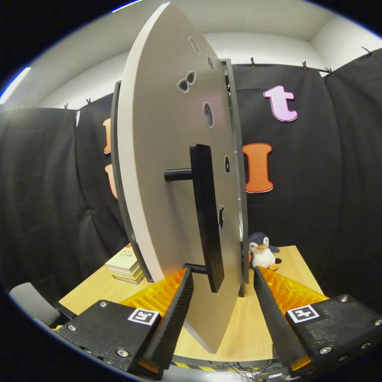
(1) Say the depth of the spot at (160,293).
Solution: About 9.8 centimeters.
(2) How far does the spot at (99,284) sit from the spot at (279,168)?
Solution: About 119.2 centimeters.
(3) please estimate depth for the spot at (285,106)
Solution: About 72.2 centimeters.
